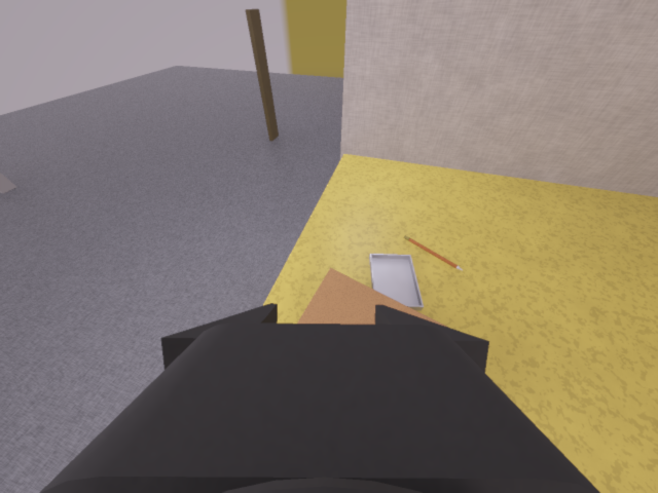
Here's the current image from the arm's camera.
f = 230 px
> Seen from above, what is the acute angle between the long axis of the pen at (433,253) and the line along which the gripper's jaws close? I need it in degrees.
44°
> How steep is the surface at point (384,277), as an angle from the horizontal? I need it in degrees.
0°
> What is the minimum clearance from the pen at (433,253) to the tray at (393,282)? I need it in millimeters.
40 millimetres
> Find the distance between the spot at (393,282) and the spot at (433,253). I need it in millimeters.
111 millimetres
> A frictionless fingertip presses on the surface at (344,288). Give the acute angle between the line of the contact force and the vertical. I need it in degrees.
19°
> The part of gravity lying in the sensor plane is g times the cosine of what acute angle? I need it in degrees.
48°
